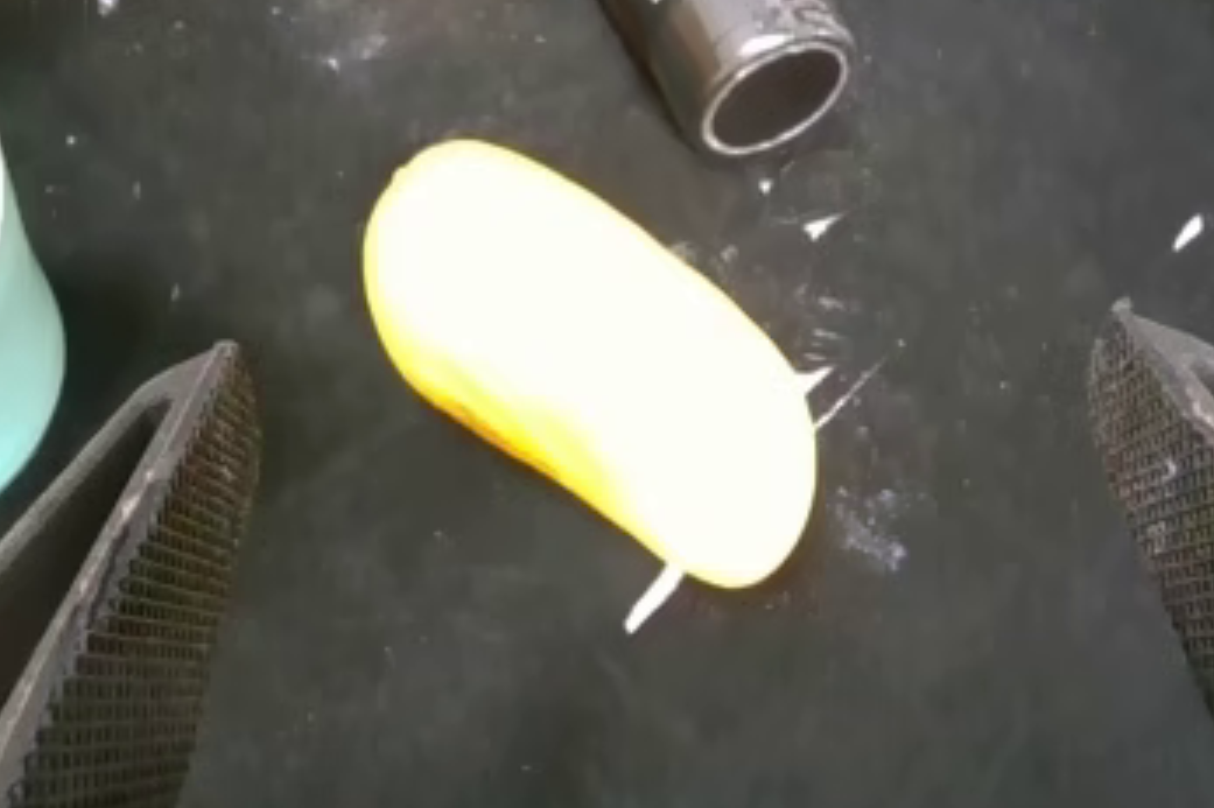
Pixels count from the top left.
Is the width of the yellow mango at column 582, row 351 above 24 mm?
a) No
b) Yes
b

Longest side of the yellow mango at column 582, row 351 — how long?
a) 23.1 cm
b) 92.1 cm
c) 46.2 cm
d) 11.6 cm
d

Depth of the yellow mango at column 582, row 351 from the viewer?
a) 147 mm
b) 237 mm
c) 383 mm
b

